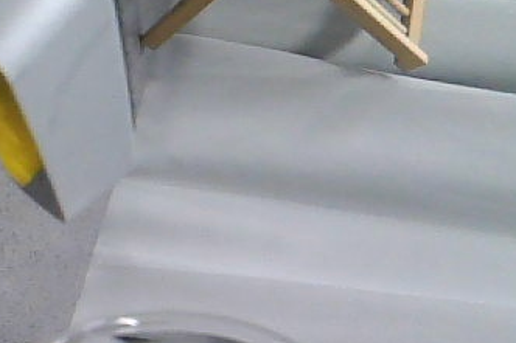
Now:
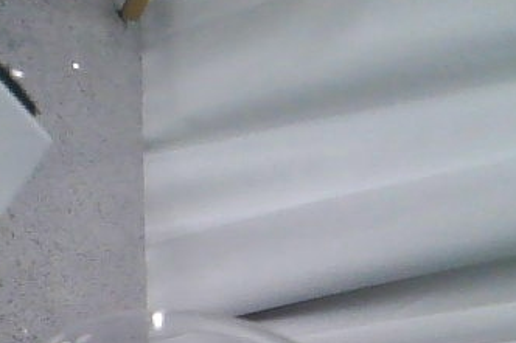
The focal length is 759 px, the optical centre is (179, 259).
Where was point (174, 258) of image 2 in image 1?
[116, 283]
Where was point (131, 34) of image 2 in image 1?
[144, 60]
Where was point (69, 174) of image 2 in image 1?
hidden
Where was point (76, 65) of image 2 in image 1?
hidden
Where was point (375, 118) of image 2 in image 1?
[342, 218]
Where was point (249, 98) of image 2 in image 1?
[234, 159]
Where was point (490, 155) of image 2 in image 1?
[434, 289]
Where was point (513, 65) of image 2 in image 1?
[477, 215]
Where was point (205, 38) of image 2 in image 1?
[212, 89]
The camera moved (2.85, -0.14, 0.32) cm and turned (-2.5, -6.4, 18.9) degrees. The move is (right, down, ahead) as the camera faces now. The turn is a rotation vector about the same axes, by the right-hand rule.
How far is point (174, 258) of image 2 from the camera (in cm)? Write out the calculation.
Match in image 1: (116, 283)
Lens distortion: small
Without the rotation = (116, 283) rotated by (2.5, 6.4, -18.9) degrees = (205, 256)
Disparity in x = 205 - 174 = 31 px
Pixels from centre = 205 - 179 = 26 px
Depth = (focal length * move right - pixels from centre * move ahead) / disparity = (759 * 2.85 - 26 * 0.32) / 31 = (2163.15 - 8.32) / 31 = 2154.83 / 31 = 69.5 cm
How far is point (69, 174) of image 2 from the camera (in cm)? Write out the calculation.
Match in image 1: hidden, so can't triangulate
Depth ~ 57.8 cm
